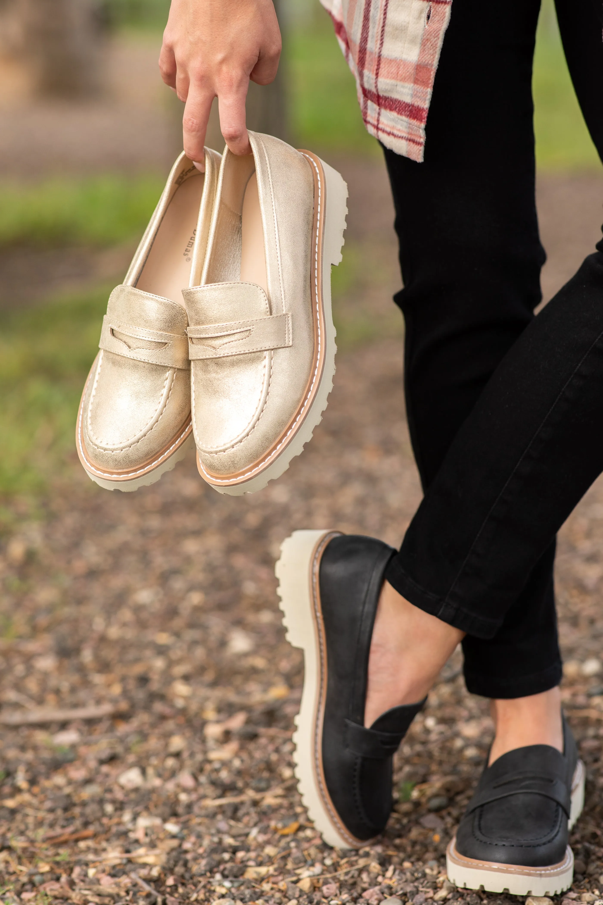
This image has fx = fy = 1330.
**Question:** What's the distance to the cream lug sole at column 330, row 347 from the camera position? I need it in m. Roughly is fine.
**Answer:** 1.03 m

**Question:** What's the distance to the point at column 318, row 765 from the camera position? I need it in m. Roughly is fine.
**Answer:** 1.10 m

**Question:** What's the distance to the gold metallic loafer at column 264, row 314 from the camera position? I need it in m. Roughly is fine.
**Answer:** 1.00 m

